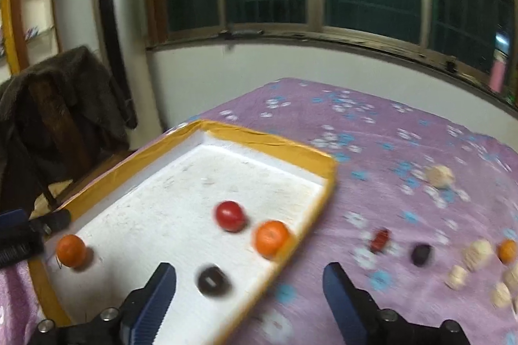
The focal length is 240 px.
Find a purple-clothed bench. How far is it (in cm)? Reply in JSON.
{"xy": [408, 165], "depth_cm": 31.2}
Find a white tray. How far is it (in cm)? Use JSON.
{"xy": [180, 197], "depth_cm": 27.6}
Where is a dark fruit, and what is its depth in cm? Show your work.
Position in the image: (212, 280)
Opposite edges: (205, 267), (220, 297)
Span in the image = √((220 − 205)² + (297 − 267)²) = 34 px
Physical span ≈ 2.6 cm
Depth = focal length × physical span ÷ span in the image = 240 × 2.6 ÷ 34 = 18.4 cm
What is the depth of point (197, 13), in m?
1.322
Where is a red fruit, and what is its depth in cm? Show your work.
Position in the image: (229, 216)
Opposite edges: (222, 201), (238, 232)
Span in the image = √((238 − 222)² + (232 − 201)²) = 35 px
Physical span ≈ 3.3 cm
Depth = focal length × physical span ÷ span in the image = 240 × 3.3 ÷ 35 = 22.6 cm
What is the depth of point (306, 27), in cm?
107.4
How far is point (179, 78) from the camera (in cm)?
161.2
